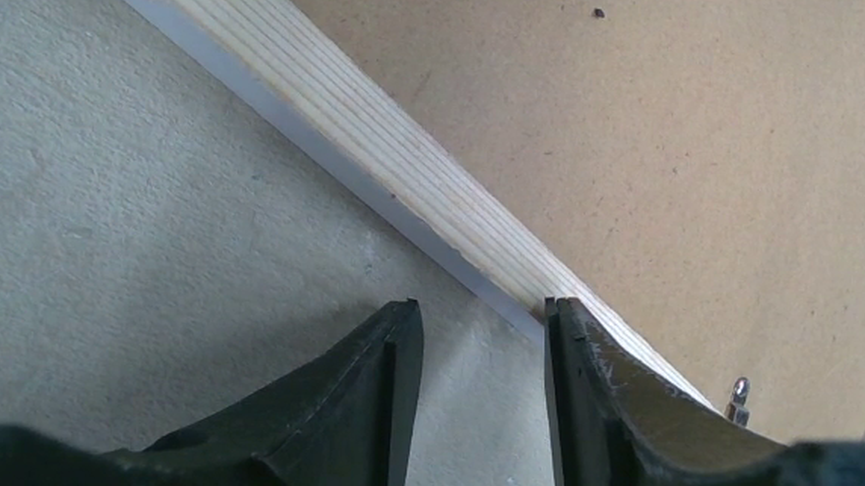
To be level with the brown backing board @ [719, 137], the gripper must still advance 7.0 centimetres.
The sideways correction needed to align the end effector with the brown backing board @ [719, 137] is 7.0 centimetres to the right.
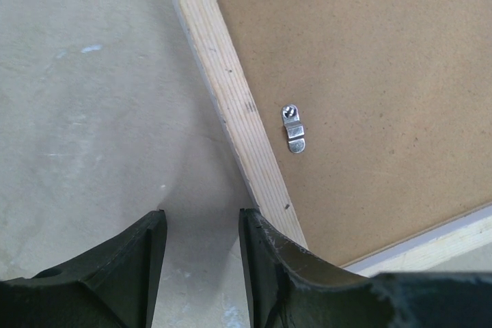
To be level with the plain brown hardboard sheet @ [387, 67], the gripper must still advance 4.2 centimetres.
The sideways correction needed to align the end effector with the plain brown hardboard sheet is 8.5 centimetres to the right.
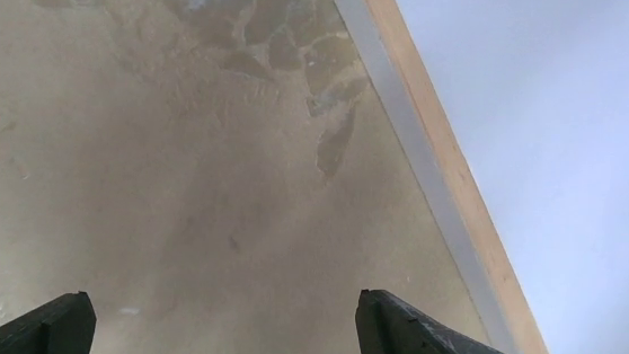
To be level with the brown backing board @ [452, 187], the gripper must still advance 9.2 centimetres.
The sideways correction needed to align the end effector with the brown backing board is 10.7 centimetres to the right.
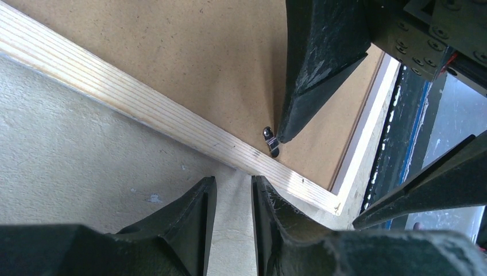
To be level with the brown backing board @ [200, 48], the gripper must still advance 4.0 centimetres.
The sideways correction needed to align the end effector with the brown backing board @ [200, 48] is 1.7 centimetres to the left.
